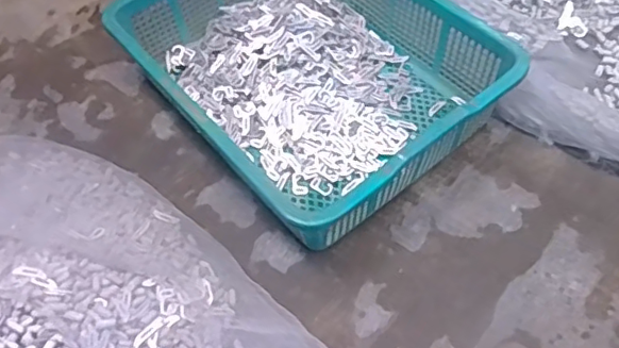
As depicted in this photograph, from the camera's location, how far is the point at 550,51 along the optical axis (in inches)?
35.59

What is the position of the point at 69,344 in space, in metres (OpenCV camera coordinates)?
(-0.243, 0.172, 0.623)

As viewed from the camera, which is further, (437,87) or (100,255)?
(437,87)

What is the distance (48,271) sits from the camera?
67.8cm

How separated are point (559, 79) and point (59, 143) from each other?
28.48 inches

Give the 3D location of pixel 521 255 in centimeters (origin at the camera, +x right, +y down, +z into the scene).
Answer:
(25.6, 9.8, 73.1)

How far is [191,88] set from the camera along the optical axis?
0.893 m

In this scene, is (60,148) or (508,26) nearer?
(60,148)

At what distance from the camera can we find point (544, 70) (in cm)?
88.2

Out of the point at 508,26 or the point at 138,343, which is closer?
the point at 138,343

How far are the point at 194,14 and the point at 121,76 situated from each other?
147mm

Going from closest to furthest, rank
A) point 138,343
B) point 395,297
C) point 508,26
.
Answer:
point 138,343
point 395,297
point 508,26

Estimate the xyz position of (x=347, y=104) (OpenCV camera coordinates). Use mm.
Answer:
(53, -97, 842)

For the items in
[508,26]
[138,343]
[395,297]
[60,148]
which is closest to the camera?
[138,343]

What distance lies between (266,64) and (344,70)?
0.113 metres

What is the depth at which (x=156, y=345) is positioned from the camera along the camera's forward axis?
653 millimetres

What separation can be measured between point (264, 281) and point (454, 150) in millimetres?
310

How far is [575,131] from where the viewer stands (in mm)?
781

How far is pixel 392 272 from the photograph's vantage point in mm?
732

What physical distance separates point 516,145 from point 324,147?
0.860 feet

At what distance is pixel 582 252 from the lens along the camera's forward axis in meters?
0.722

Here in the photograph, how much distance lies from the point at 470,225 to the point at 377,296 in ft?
0.503

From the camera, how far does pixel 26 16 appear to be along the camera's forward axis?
1025 millimetres
